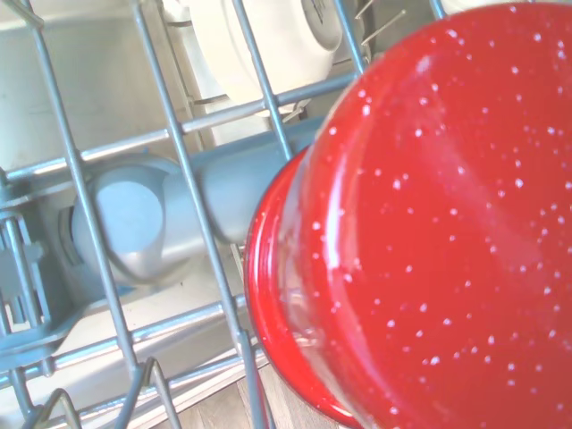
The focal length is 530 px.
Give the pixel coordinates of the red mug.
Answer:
(429, 232)

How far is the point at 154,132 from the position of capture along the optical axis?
17.0 cm

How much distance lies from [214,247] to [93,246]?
40 mm

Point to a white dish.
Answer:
[268,45]

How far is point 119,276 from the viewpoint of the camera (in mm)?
171

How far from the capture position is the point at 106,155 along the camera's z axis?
0.170m

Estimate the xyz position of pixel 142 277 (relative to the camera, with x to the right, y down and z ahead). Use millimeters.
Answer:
(-49, 19, 174)

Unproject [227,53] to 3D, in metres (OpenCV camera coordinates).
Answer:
(-0.047, -0.117, 0.382)

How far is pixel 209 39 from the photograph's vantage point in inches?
15.08

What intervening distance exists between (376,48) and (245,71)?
155mm

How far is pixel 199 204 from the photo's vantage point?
0.166 m

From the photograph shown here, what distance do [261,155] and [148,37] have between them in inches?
2.06

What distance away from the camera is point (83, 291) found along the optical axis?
0.179m

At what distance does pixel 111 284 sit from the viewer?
0.527 ft

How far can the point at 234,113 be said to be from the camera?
0.170m

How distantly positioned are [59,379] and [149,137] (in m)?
0.358

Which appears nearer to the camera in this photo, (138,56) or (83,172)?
(83,172)

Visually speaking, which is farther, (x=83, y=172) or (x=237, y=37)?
(x=237, y=37)

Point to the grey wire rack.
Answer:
(193, 223)

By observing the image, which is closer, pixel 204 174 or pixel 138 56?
pixel 204 174
